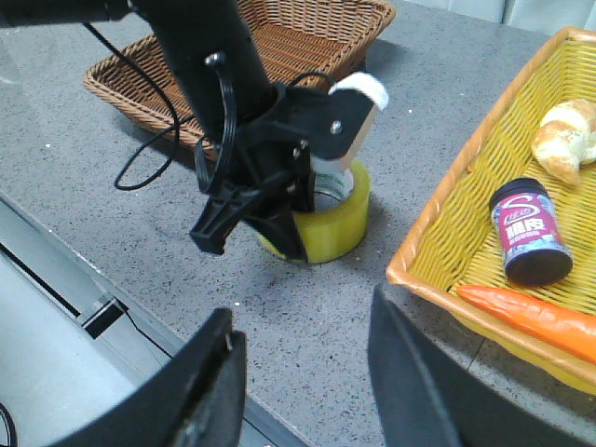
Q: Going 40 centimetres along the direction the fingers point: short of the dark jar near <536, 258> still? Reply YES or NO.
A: NO
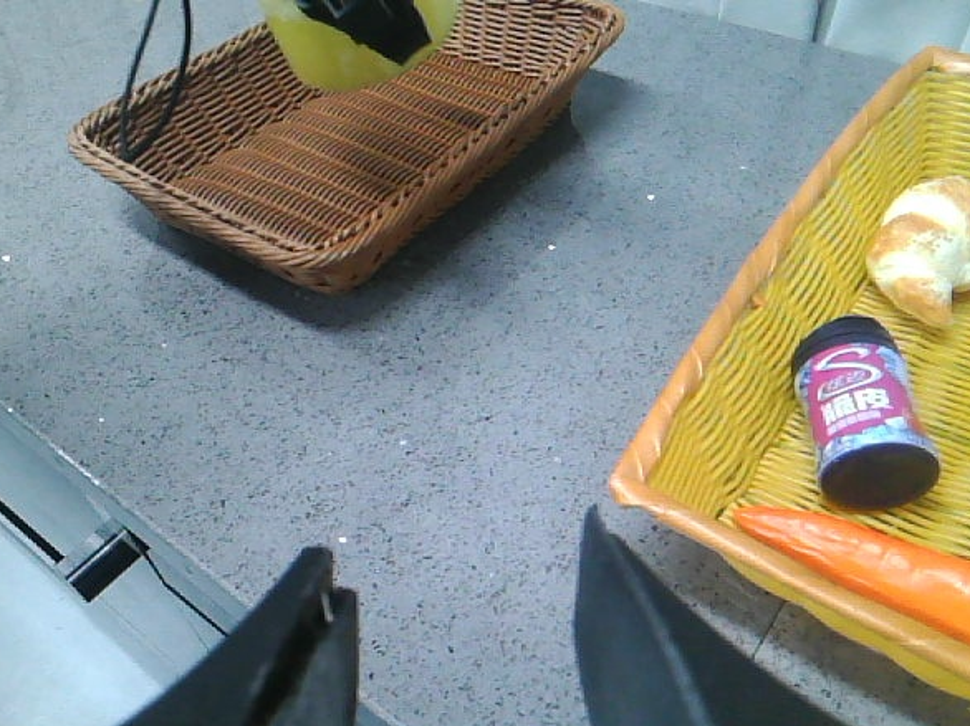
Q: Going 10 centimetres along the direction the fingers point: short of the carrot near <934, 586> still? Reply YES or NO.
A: YES
